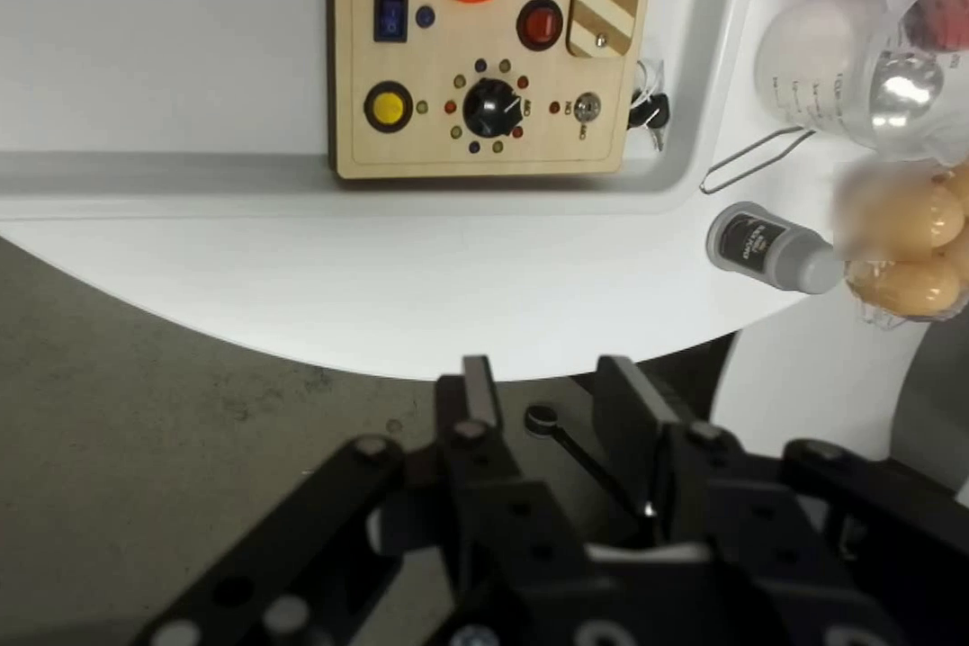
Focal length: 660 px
spatial distance the round yellow button at 388,111 to the black knob at 491,106 ... 0.05 metres.
the black knob at 491,106 physical width ... 0.03 metres.
the pale wooden board at 471,34 z distance from camera ... 0.30 metres.
